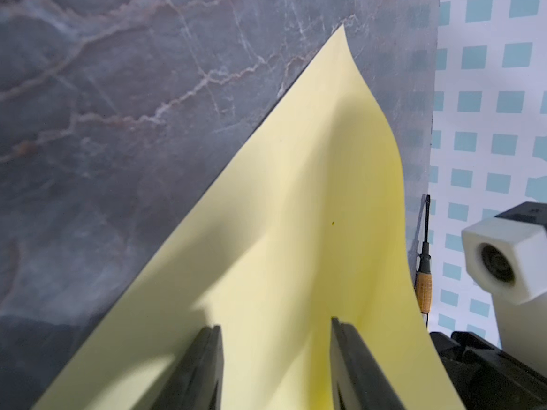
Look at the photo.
the screwdriver @ (424, 281) sideways correction:
right 22.4 centimeters
the screwdriver @ (424, 281) depth along approach from the jaw tips:
27.5 centimeters
